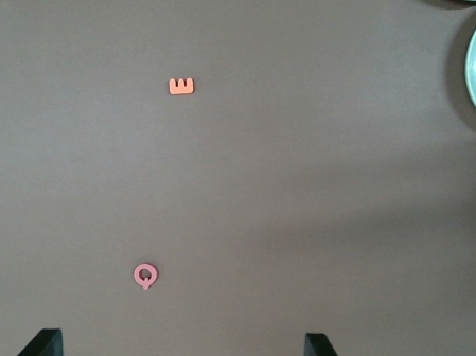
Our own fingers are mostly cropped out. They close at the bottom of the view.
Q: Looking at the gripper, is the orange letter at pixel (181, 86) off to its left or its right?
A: left
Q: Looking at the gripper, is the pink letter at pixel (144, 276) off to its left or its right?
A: left
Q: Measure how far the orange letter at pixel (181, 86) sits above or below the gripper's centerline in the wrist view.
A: up by 17.7 cm
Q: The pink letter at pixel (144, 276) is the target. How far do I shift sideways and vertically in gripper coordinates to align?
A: left by 8.5 cm and down by 8.9 cm
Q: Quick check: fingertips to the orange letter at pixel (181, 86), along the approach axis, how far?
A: roughly 40.9 cm
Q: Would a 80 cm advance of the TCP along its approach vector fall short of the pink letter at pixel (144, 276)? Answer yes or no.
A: no
